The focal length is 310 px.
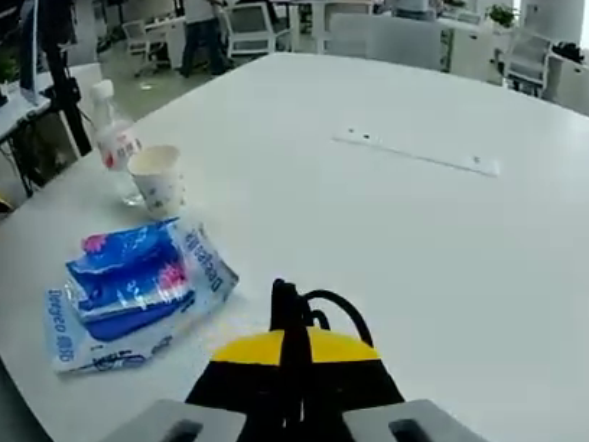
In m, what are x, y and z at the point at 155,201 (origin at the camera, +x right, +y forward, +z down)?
(-0.163, 0.333, -0.021)

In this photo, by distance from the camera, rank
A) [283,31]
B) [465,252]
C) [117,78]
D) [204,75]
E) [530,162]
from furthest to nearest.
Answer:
1. [117,78]
2. [204,75]
3. [283,31]
4. [530,162]
5. [465,252]

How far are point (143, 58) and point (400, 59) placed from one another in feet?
14.399

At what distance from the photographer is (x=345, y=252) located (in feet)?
1.060

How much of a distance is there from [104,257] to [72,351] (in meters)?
0.111

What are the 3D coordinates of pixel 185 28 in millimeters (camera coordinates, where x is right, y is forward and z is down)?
(-1366, 3104, -2391)

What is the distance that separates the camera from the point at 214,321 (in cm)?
26.5

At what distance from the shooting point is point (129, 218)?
37.4 cm

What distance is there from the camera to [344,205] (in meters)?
0.379

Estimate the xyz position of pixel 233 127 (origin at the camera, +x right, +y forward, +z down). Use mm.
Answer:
(-117, 558, -177)

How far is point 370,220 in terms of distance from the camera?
0.357 metres

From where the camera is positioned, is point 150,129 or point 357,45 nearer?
point 150,129

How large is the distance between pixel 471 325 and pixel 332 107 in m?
0.506

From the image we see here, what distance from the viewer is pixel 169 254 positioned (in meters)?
0.284

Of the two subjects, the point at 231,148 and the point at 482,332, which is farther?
the point at 231,148

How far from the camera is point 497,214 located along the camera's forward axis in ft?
1.149

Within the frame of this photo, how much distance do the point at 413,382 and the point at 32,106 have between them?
681 mm

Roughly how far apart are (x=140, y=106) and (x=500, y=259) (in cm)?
332.6

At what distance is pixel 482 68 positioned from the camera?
235.7cm

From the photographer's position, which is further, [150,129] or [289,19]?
[289,19]

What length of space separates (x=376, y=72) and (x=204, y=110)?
51.8 centimetres

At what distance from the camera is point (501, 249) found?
306 mm

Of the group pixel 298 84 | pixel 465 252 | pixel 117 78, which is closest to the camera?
pixel 465 252
